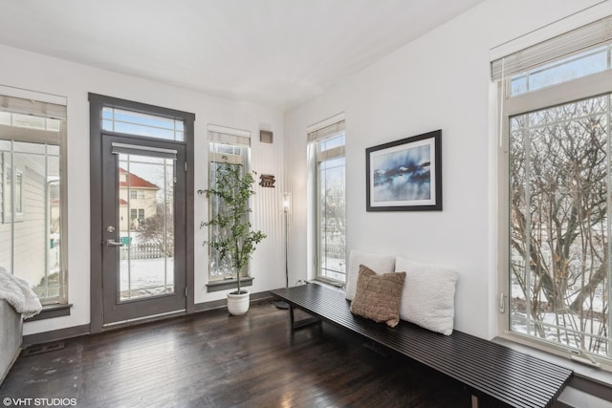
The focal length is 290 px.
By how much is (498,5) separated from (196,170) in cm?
334

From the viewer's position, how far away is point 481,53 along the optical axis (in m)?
2.17

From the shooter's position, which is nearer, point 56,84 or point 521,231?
point 521,231

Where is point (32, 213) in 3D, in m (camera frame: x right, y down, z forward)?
(-2.66, 0.09, 2.86)

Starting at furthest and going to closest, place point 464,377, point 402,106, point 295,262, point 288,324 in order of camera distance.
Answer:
point 295,262
point 288,324
point 402,106
point 464,377

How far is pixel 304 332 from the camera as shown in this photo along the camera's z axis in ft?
10.0

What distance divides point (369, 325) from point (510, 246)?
3.92 feet

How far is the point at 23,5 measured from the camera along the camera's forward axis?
2166 mm

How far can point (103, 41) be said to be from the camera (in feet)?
8.65

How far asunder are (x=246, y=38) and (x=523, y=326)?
3135 millimetres

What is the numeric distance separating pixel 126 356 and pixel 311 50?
10.6 ft

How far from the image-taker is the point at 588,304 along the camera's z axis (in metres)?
1.79

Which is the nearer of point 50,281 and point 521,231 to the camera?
point 521,231

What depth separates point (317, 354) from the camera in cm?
255

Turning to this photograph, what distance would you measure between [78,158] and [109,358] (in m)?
1.98

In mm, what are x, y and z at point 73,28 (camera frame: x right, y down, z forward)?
(-1932, -1460, 2445)

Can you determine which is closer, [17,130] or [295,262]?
[17,130]

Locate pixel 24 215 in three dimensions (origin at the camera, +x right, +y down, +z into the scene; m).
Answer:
(-2.69, 0.11, 2.82)

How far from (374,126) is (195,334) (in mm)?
2812

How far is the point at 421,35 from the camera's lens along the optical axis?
255 centimetres

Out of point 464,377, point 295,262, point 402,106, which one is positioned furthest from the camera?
point 295,262

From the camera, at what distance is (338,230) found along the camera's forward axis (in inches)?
145

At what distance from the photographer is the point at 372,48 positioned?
9.04ft
